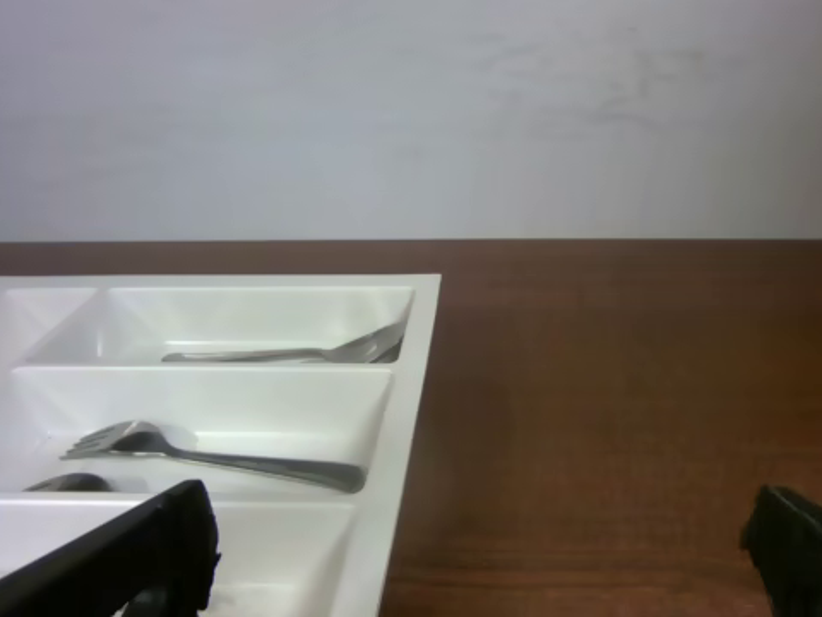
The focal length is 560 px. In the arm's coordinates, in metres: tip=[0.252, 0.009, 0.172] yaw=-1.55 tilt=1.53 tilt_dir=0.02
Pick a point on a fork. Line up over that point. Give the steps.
Fork: pixel (134, 437)
Where the gripper would land: below the picture
Gap right in the picture ≈ -0.248 m
Gap up in the picture ≈ 0.222 m
Picture right, in the arm's axes = (cos(yaw), sin(yaw)) = (cos(-1.55), sin(-1.55)) = (0.021, -1.000)
Picture up, in the arm's axes = (-sin(yaw), cos(yaw)) = (1.000, 0.021)
Move = gap right × picture right + gap up × picture up = -0.248 × (0.021, -1.000) + 0.222 × (1.000, 0.021) = (0.217, 0.253) m
Target = tip + move = (0.252, 0.009) + (0.217, 0.253) = (0.469, 0.262) m
Length of the move = √(0.217² + 0.253²) = 0.333 m
Lined up before moving (within 0.02 m)? 0.333 ≥ 0.02, so no
